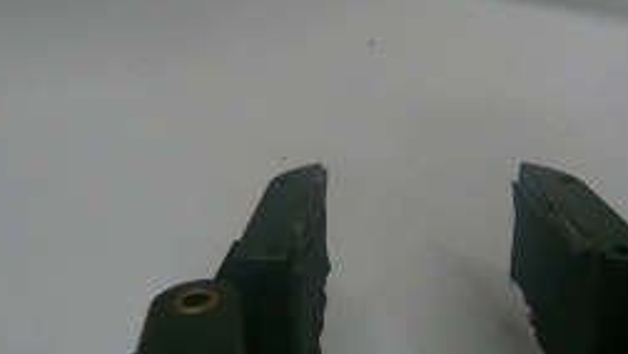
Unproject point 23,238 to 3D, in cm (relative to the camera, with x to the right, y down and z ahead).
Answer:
(-7.8, 1.6, 15.5)

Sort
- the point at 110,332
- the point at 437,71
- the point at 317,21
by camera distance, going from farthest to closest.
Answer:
the point at 317,21 → the point at 437,71 → the point at 110,332

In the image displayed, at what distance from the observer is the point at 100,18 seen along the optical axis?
20.8cm

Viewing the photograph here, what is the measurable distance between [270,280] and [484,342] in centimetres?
6.2

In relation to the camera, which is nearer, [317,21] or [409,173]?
[409,173]

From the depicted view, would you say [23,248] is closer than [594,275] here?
No

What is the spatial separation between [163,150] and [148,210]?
2.0cm

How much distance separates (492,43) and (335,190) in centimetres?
6.9

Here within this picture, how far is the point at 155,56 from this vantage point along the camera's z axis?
18.9 centimetres

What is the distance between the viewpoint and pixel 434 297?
0.395 feet

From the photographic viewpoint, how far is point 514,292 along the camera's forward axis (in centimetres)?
11.7

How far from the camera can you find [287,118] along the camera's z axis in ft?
0.527

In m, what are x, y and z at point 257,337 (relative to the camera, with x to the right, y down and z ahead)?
(-0.007, 0.022, 0.074)

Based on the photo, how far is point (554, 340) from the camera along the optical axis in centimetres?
7.8

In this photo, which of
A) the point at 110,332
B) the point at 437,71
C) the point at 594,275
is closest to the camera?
the point at 594,275

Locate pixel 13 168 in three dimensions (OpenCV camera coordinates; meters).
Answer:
(-0.089, -0.003, 0.172)

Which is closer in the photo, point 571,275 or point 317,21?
point 571,275

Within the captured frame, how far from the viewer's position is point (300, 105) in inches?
6.40

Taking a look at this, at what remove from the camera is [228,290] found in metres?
0.071

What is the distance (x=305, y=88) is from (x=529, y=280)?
0.099m

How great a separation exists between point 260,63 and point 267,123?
0.086ft

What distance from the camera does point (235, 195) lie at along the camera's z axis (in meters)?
0.148

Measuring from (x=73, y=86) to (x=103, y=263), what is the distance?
0.237 ft
